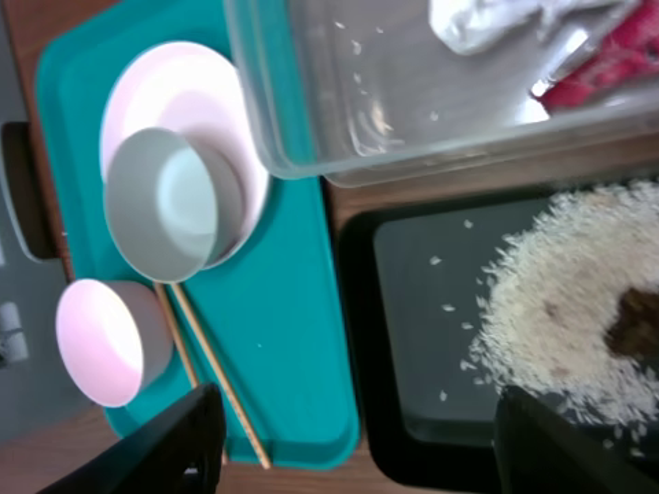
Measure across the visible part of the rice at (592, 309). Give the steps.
Physical size ≈ 13.7 cm
Edge pixels: (564, 395), (636, 182)
Size in the image = √((636 - 564)² + (395 - 182)²) = 225 px
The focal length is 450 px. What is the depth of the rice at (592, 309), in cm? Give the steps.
Depth = focal length × physical size / size in the image = 450 × 13.7 / 225 = 27.4 cm
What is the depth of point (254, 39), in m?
0.239
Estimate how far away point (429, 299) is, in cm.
31.3
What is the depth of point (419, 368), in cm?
32.2
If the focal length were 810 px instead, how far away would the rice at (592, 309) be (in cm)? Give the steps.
Depth = focal length × physical size / size in the image = 810 × 13.7 / 225 = 49.3 cm
